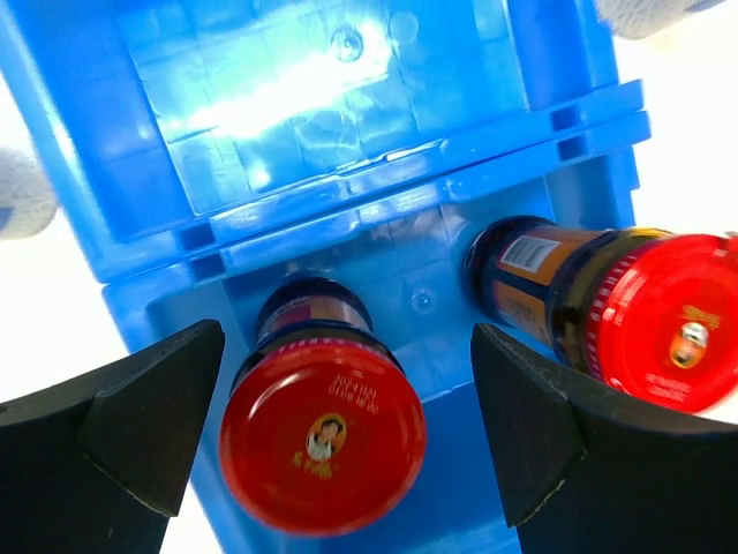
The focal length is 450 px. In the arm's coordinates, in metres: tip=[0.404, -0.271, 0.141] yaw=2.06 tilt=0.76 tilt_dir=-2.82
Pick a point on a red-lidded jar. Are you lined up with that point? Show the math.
Red-lidded jar: at (324, 427)
Going straight down, the gripper lands at: (344, 332)
Gap right in the picture: about -0.008 m
Gap up in the picture: about -0.024 m
Picture right, in the arm's axes = (cos(yaw), sin(yaw)) = (cos(2.06), sin(2.06)) = (-0.470, 0.883)
Picture up, in the arm's axes = (-sin(yaw), cos(yaw)) = (-0.883, -0.470)
Move = gap right * picture right + gap up * picture up = -0.008 * (-0.470, 0.883) + (-0.024) * (-0.883, -0.470) = (0.025, 0.004) m
New position = tip + move = (0.404, -0.271) + (0.025, 0.004) = (0.429, -0.267) m
Distance to move = sqrt(0.025^2 + 0.004^2) = 0.025 m
Lined up (within 0.02 m)? 0.025 >= 0.02, so no
